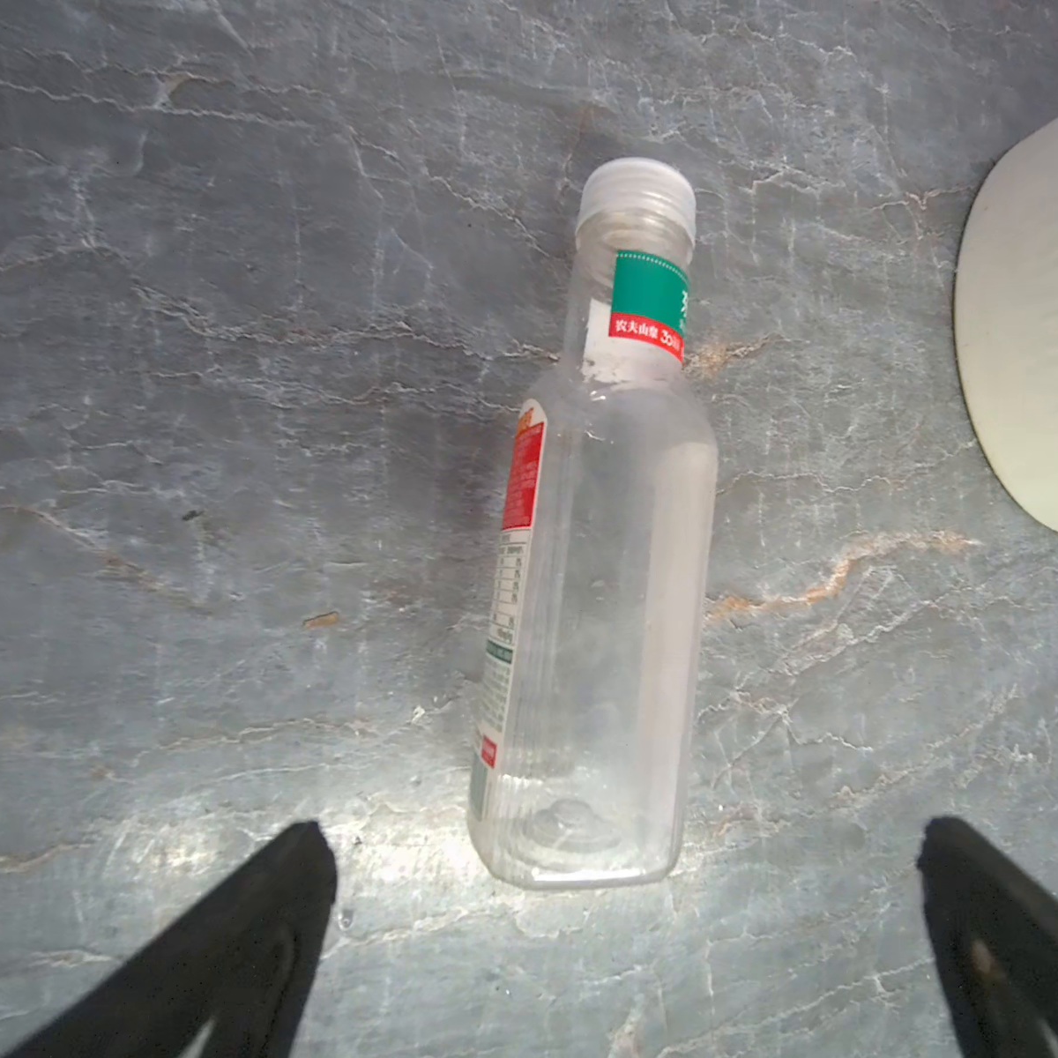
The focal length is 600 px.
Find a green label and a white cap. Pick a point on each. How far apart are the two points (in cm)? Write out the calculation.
Green label: at (646, 310), depth ≈ 18.4 cm
White cap: at (629, 182), depth ≈ 18.9 cm
Difference across the image ≈ 4.1 cm
Depth difference = 18.9 − 18.4 = 0.5 cm
Total distance = √(difference across the image² + depth difference²) = √(4.1² + 0.5²) = 4.1 cm
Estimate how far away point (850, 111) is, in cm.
28.4
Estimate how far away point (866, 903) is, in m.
0.289
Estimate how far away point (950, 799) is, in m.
0.313
